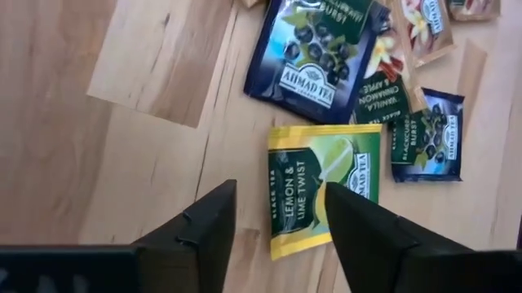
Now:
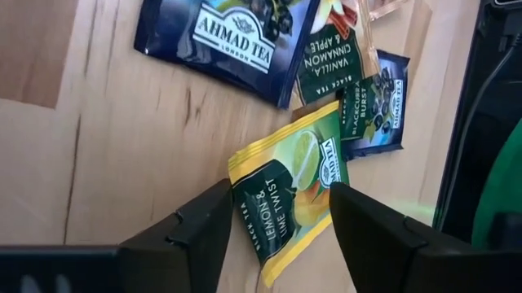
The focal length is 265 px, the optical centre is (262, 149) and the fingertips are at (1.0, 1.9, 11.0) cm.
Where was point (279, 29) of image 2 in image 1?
[339, 77]
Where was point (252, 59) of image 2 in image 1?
[319, 98]
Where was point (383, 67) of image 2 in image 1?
[434, 103]
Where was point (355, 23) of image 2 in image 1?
[401, 69]
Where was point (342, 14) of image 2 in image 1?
[389, 63]
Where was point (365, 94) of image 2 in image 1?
[415, 125]
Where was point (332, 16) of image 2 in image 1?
[381, 65]
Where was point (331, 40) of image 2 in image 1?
[381, 83]
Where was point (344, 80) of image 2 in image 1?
[394, 114]
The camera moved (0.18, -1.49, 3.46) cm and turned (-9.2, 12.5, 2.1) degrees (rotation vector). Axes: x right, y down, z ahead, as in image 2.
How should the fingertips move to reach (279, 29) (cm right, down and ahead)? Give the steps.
Match in image 1: (339, 77)
Lens distortion: small
With the camera's turn undone = (339, 77) rotated by (9.2, -12.5, -2.1) degrees = (278, 31)
Shift in y = 31 − 29 = 2 px, too small to triangulate
Estimated depth ≈ 10.6 cm
Right of the camera = (x − centre x) × depth ÷ focal length = (279 − 262) × 10.6 ÷ 265 = 0.7 cm
Down from the camera = (y − centre y) × depth ÷ focal length = (29 − 149) × 10.6 ÷ 265 = -4.8 cm
From the fingertips = (right, down, depth) − fingertips = (0.7, -4.8, 10.6) − (1.0, 1.9, 11.0) = (-0.3, -6.7, -0.4) cm
Is that point where the fingertips would close? no
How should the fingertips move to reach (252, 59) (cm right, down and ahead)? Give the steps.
Match in image 1: (319, 98)
Lens distortion: small
With the camera's turn undone = (319, 98) rotated by (9.2, -12.5, -2.1) degrees = (259, 53)
Shift in x = 259 − 252 = 7 px, too small to triangulate
Estimated depth ≈ 10.2 cm
Right of the camera = (x − centre x) × depth ÷ focal length = (252 − 262) × 10.2 ÷ 265 = -0.4 cm
Down from the camera = (y − centre y) × depth ÷ focal length = (59 − 149) × 10.2 ÷ 265 = -3.5 cm
From the fingertips = (right, down, depth) − fingertips = (-0.4, -3.5, 10.2) − (1.0, 1.9, 11.0) = (-1.4, -5.4, -0.8) cm
Is that point where the fingertips would close? no
